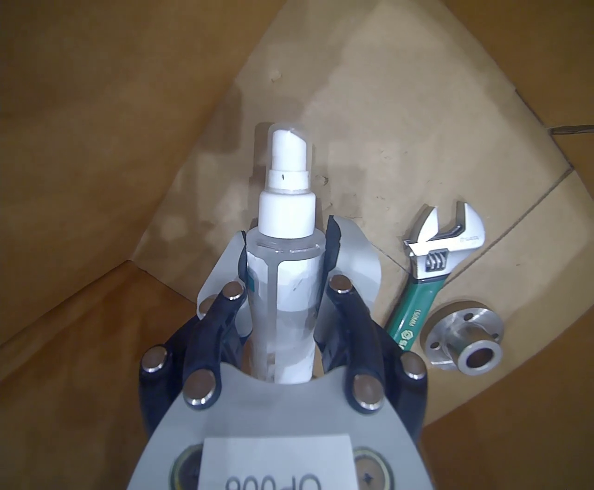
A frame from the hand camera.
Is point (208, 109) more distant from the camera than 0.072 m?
yes

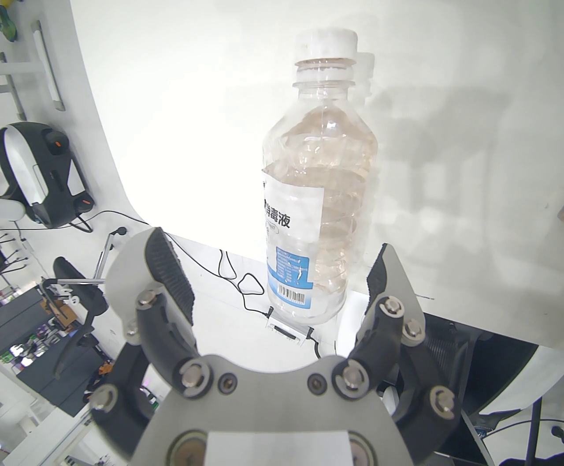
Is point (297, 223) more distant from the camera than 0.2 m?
no

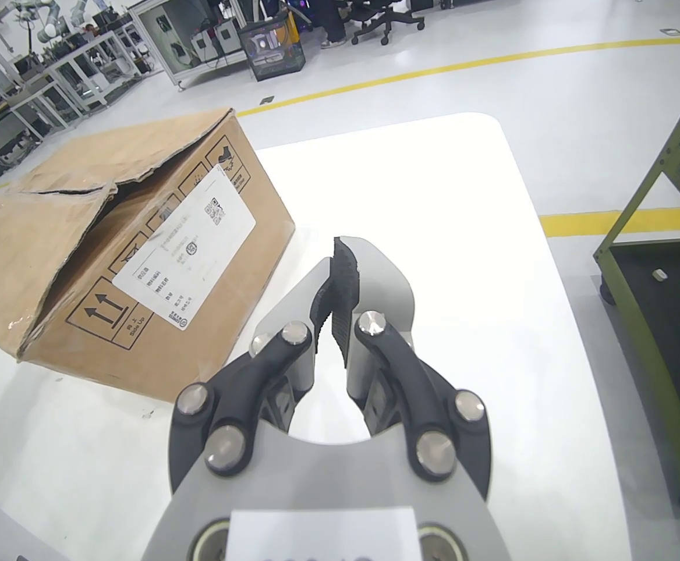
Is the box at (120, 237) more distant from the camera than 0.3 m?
no

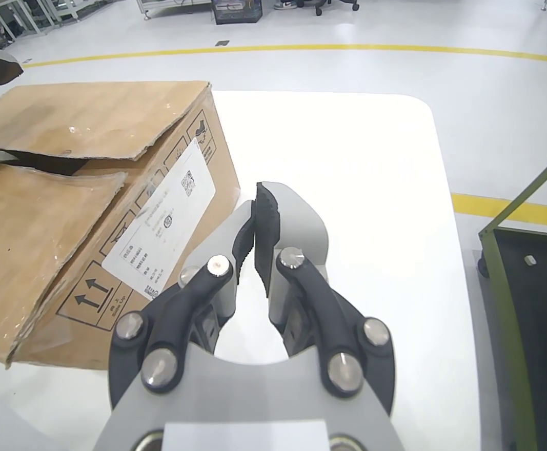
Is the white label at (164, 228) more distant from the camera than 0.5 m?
no

